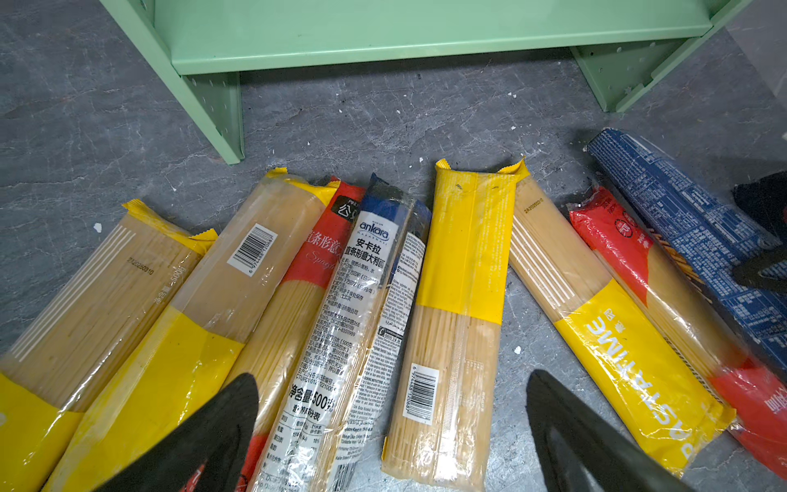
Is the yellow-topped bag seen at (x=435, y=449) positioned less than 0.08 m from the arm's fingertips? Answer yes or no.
no
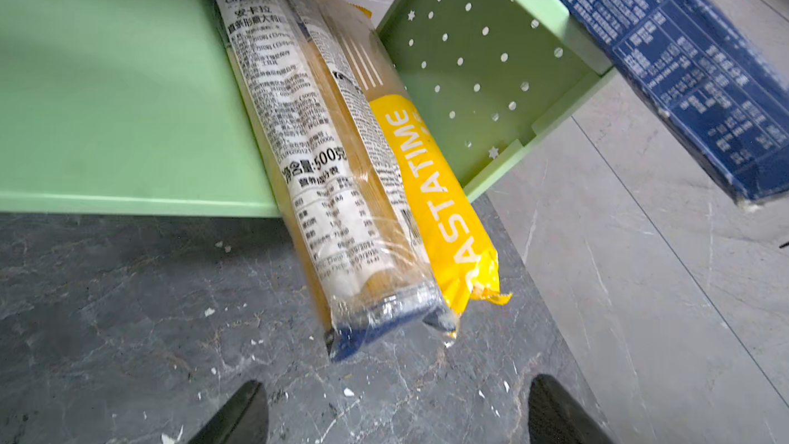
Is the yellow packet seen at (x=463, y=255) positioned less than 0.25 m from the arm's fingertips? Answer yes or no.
yes
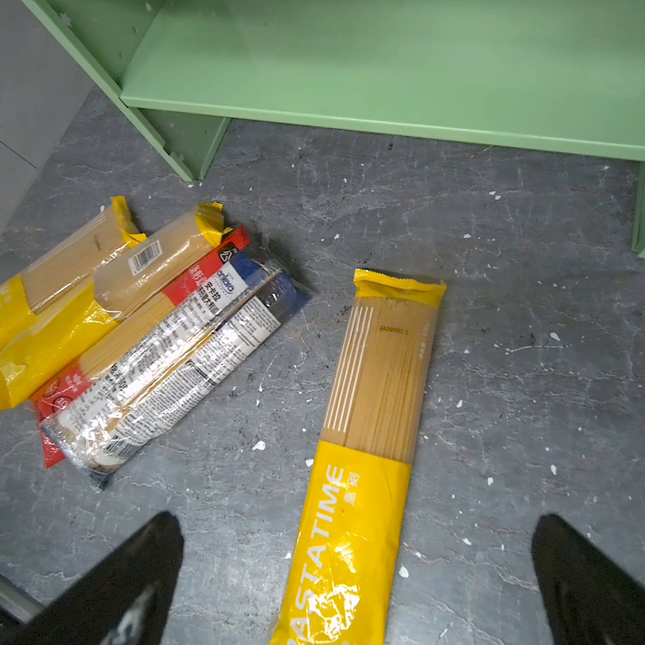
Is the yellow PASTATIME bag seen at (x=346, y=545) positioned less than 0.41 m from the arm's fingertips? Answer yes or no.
yes
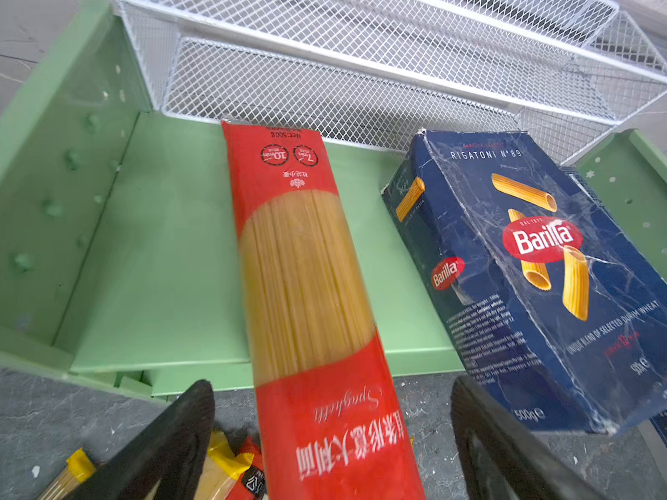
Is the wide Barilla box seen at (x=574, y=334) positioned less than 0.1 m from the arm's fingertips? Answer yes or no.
no
